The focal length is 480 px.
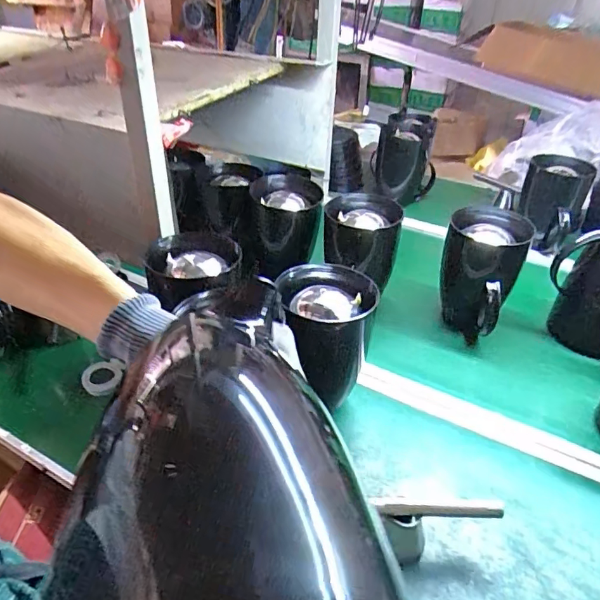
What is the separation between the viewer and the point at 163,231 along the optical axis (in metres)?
0.764

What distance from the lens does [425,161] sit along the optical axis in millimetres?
1274

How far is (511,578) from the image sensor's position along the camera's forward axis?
0.509 meters

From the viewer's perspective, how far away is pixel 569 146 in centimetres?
186.1

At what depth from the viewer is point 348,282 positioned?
0.639 m

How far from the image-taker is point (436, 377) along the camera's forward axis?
30.07 inches

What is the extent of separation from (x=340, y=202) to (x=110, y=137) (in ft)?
1.265

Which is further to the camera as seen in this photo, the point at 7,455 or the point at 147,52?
the point at 7,455

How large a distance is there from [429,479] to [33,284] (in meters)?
0.497

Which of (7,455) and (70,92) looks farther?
(70,92)

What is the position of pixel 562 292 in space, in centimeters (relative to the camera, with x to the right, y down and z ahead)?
(45.2, -1.4, 83.5)

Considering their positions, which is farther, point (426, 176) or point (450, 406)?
point (426, 176)

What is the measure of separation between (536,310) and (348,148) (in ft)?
1.953

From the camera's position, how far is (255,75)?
987mm

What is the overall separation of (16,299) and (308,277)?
37.6 centimetres

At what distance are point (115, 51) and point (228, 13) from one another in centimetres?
93.4

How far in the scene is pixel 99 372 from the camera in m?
0.692

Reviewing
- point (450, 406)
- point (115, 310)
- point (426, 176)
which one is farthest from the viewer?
point (426, 176)

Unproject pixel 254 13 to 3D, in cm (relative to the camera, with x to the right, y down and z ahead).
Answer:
(-12.3, -76.7, 129.8)

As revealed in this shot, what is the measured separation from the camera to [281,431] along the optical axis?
8.70 inches

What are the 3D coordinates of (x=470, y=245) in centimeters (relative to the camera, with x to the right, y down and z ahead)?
(28.3, -9.0, 80.3)

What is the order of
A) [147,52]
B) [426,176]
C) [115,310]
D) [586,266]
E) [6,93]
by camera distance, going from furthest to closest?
1. [426,176]
2. [6,93]
3. [586,266]
4. [147,52]
5. [115,310]

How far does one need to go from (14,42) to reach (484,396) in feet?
5.813
